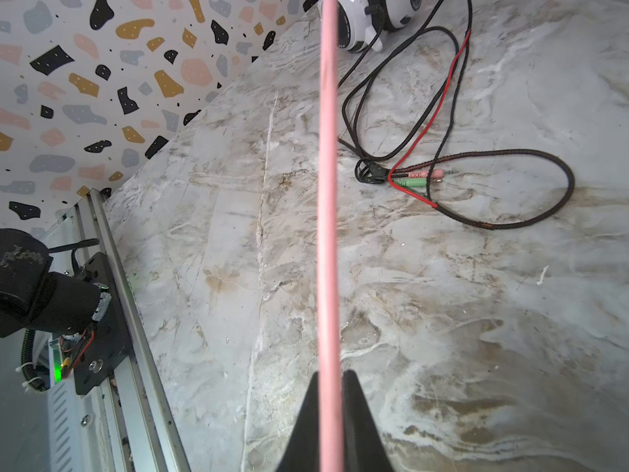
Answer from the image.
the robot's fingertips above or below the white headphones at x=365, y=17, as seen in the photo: Below.
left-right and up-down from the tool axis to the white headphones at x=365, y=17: Right: 5 centimeters / up: 18 centimeters.
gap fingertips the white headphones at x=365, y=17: 45 centimeters.
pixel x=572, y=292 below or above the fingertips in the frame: Above.
